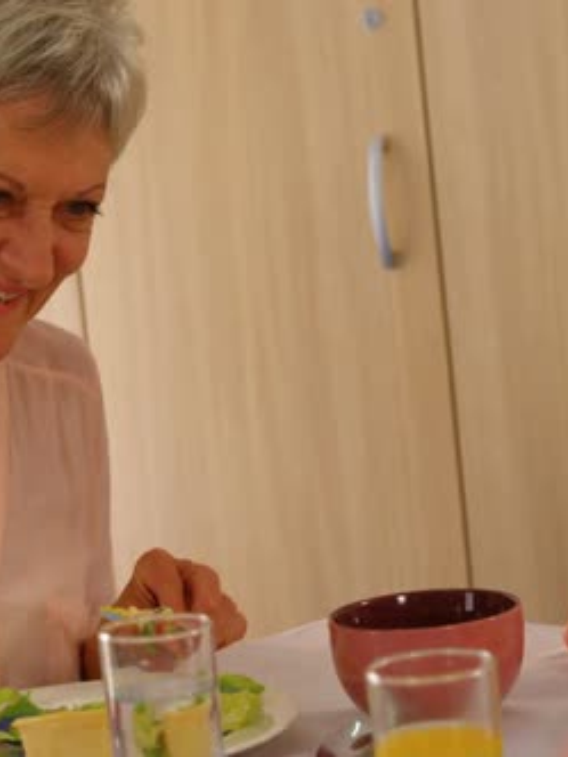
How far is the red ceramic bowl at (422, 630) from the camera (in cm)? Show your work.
Endpoints: (330, 656), (524, 635)
Actual span ≈ 13.4 cm
Span in pixels = √((524 − 330)² + (656 − 635)²) = 195 px
Focal length ≈ 3870 px
Depth = focal length × actual span / span in pixels = 3870 × 13.4 / 195 = 265.9 cm
